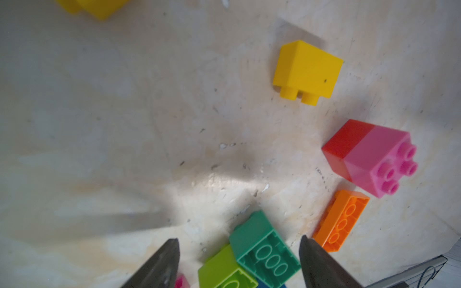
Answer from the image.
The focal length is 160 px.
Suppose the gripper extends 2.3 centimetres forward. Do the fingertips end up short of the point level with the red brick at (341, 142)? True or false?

true

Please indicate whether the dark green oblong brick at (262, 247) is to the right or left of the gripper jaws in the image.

right

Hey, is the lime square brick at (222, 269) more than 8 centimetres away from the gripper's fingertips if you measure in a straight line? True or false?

false

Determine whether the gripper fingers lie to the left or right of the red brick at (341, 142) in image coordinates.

left

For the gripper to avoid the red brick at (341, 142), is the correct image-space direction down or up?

down

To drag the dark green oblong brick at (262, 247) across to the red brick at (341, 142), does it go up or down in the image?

up

